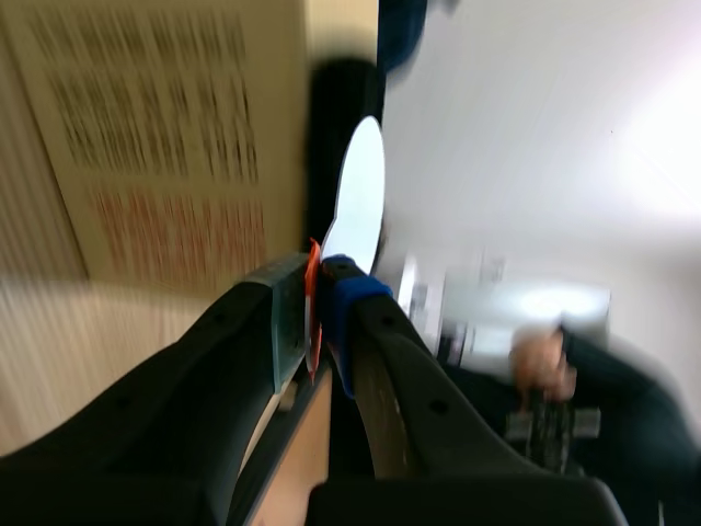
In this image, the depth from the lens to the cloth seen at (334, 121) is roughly 12 cm.
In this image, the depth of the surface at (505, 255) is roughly 243 cm.
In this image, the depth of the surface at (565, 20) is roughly 105 cm.
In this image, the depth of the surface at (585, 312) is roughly 231 cm.
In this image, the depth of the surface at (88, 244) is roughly 17 cm.
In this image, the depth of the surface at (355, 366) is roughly 10 cm.
